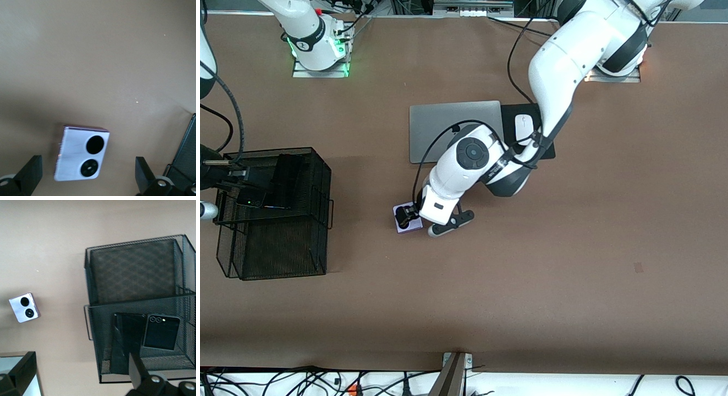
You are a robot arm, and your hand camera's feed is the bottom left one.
In this photo, of the surface at (72, 373) and the black slab phone near (120, 343), the more distant one is the surface at (72, 373).
In this photo, of the surface at (170, 342) and the surface at (120, 222), the more distant one is the surface at (120, 222).
The surface at (122, 279) is at a depth of 0.483 m.
The z-distance from the camera to the surface at (57, 237) is 0.473 m.
The depth of the surface at (96, 238) is 0.466 m.
A string stretched from the black slab phone near (120, 343) to the surface at (78, 296) would measure 0.206 m.
Seen from the camera, the surface at (78, 296) lies at a depth of 0.504 m.
